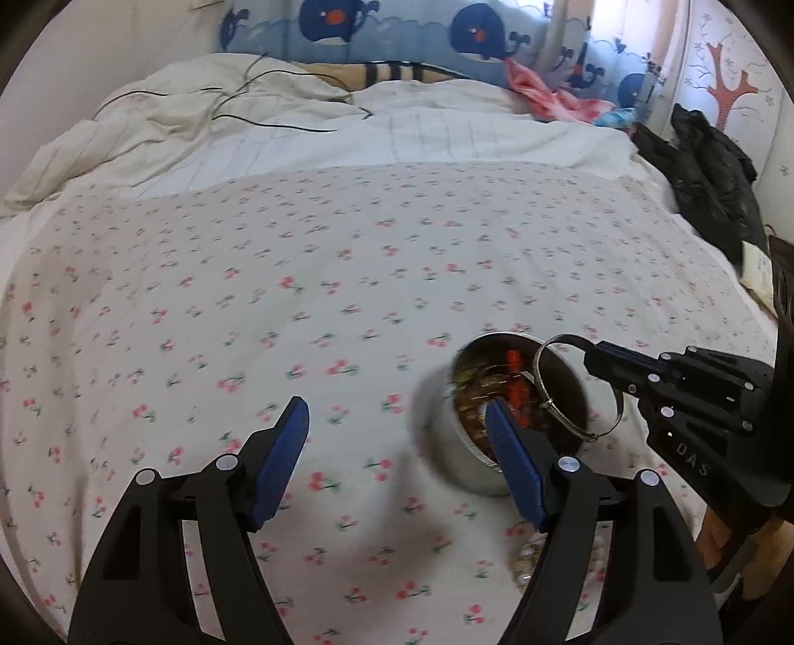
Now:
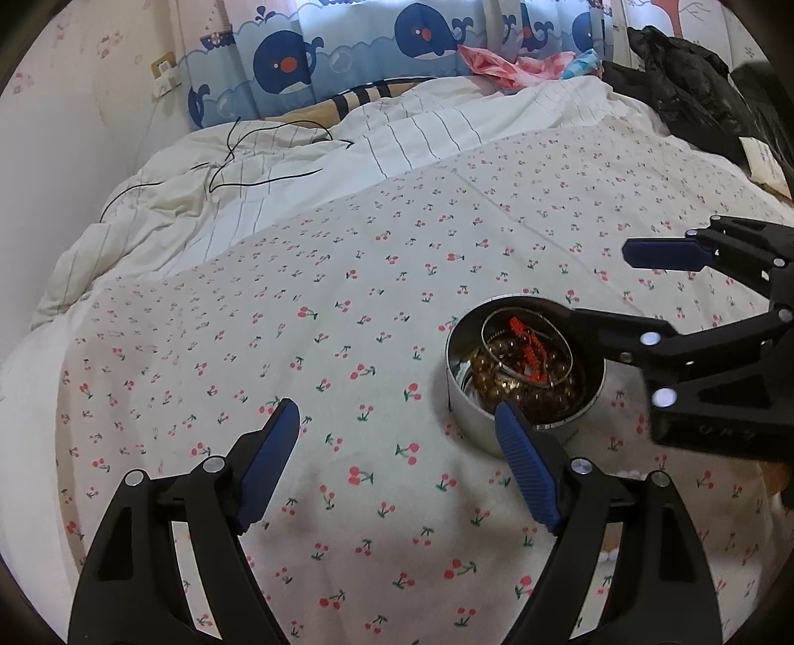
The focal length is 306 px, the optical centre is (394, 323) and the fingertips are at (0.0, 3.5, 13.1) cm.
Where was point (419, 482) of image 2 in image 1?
[385, 501]
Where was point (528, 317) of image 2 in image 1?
[525, 359]
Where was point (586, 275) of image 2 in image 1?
[577, 327]
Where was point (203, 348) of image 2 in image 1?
[165, 292]
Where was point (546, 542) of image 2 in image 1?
[500, 575]
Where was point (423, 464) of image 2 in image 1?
[392, 483]
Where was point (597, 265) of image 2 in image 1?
[589, 320]
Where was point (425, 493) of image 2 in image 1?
[390, 513]
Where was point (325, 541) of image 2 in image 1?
[273, 542]
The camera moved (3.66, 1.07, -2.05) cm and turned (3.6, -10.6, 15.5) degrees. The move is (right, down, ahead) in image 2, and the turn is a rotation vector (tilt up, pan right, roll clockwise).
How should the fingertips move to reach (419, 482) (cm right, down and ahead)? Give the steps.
Same point in image 1: (385, 501)
Lens distortion: large, but it mostly cancels out here
Without the rotation = (385, 501) rotated by (-3.6, 10.6, -15.5) degrees = (496, 521)
Parallax in x = 496 − 419 = 77 px
Pixels from centre = 496 − 394 = 102 px
Depth = (focal length × move right − pixels from centre × move ahead) / parallax = (306 × 3.66 − 102 × (-2.05)) / 77 = (1119.96 − (-209.1)) / 77 = 1329.06 / 77 = 17.3 cm
Right of the camera ≈ 1.5 cm
Down from the camera ≈ 10.0 cm
From the fingertips = (right, down, depth) − fingertips = (1.5, 10.0, 17.3) − (0.0, 3.5, 13.1) = (1.5, 6.5, 4.2) cm
Between the fingers? no
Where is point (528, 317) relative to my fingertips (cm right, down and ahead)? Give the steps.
Same point in image 1: (525, 359)
Lens distortion: small
Without the rotation = (525, 359) rotated by (-3.6, 10.6, -15.5) degrees = (608, 335)
Parallax in x = 608 − 528 = 80 px
Pixels from centre = 608 − 394 = 214 px
Depth = (focal length × move right − pixels from centre × move ahead) / parallax = (306 × 3.66 − 214 × (-2.05)) / 80 = (1119.96 − (-438.7)) / 80 = 1558.66 / 80 = 19.5 cm
Right of the camera ≈ 9.1 cm
Down from the camera ≈ -0.4 cm
From the fingertips = (right, down, depth) − fingertips = (9.1, -0.4, 19.5) − (0.0, 3.5, 13.1) = (9.1, -3.9, 6.4) cm
Between the fingers? no
